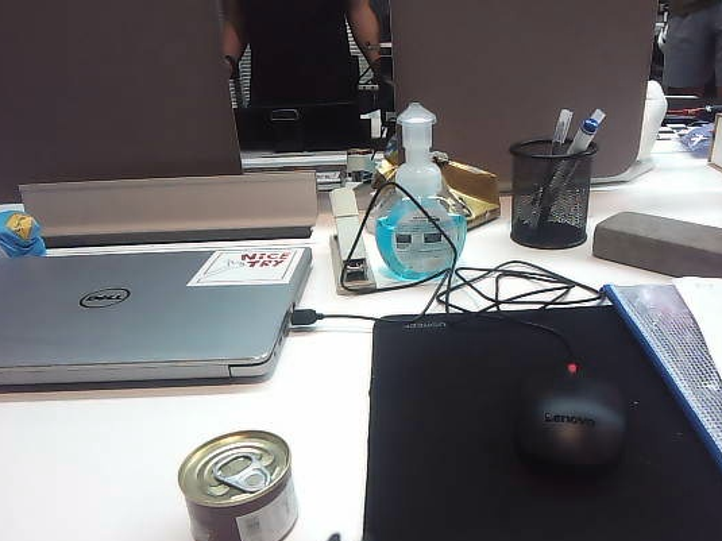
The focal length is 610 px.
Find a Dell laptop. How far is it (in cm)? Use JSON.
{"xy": [151, 316], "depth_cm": 48.9}
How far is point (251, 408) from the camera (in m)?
0.408
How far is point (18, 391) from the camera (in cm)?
43.8
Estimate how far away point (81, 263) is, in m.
0.599
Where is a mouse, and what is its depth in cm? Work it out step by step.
Pixel: (571, 421)
Edge pixels: (518, 413), (626, 418)
Apparent span = sqrt((626 - 518)**2 + (418 - 413)**2) = 108 px
Real span ~ 5.8 cm
Distance from the camera = focal length * real span / apparent span = 610 * 5.8 / 108 = 32.8 cm
